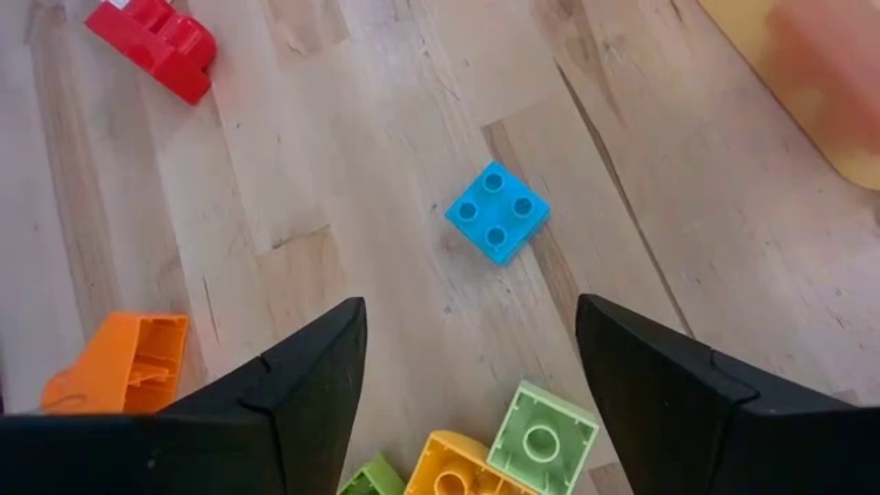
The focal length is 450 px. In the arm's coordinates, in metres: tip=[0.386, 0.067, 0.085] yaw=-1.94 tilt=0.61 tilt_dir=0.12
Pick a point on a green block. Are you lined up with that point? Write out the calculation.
Green block: at (547, 432)
Spot straight below the gripper: (528, 321)
Error right in the image: about 0.009 m
Error up in the image: about -0.042 m
Image right, in the arm's axes = (cos(yaw), sin(yaw)) = (cos(-1.94), sin(-1.94)) = (-0.361, -0.933)
Image up, in the arm's axes = (-sin(yaw), cos(yaw)) = (0.933, -0.361)
Move = error right * image right + error up * image up = 0.009 * (-0.361, -0.933) + (-0.042) * (0.933, -0.361) = (-0.042, 0.007) m
New position = tip + move = (0.386, 0.067) + (-0.042, 0.007) = (0.344, 0.074) m
Length of the move = sqrt((-0.042)^2 + 0.007^2) = 0.043 m
Lined up (within 0.02 m)? 0.043 >= 0.02, so no
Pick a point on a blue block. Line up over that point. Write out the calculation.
Blue block: at (499, 212)
Spot straight below the gripper: (528, 321)
Error right in the image: about -0.007 m
Error up in the image: about 0.044 m
Image right, in the arm's axes = (cos(yaw), sin(yaw)) = (cos(-1.94), sin(-1.94)) = (-0.361, -0.933)
Image up, in the arm's axes = (-sin(yaw), cos(yaw)) = (0.933, -0.361)
Move = error right * image right + error up * image up = -0.007 * (-0.361, -0.933) + 0.044 * (0.933, -0.361) = (0.044, -0.009) m
New position = tip + move = (0.386, 0.067) + (0.044, -0.009) = (0.430, 0.058) m
Length of the move = sqrt(0.044^2 + (-0.009)^2) = 0.045 m
Lined up already (within 0.02 m)? 0.045 >= 0.02, so no
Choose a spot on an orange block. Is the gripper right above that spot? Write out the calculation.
Orange block: at (120, 378)
Spot straight below the gripper: (528, 321)
Error right in the image: about -0.185 m
Error up in the image: about -0.027 m
Image right, in the arm's axes = (cos(yaw), sin(yaw)) = (cos(-1.94), sin(-1.94)) = (-0.361, -0.933)
Image up, in the arm's axes = (-sin(yaw), cos(yaw)) = (0.933, -0.361)
Move = error right * image right + error up * image up = -0.185 * (-0.361, -0.933) + (-0.027) * (0.933, -0.361) = (0.042, 0.182) m
New position = tip + move = (0.386, 0.067) + (0.042, 0.182) = (0.428, 0.249) m
Length of the move = sqrt(0.042^2 + 0.182^2) = 0.187 m
Lined up (within 0.02 m)? 0.187 >= 0.02, so no
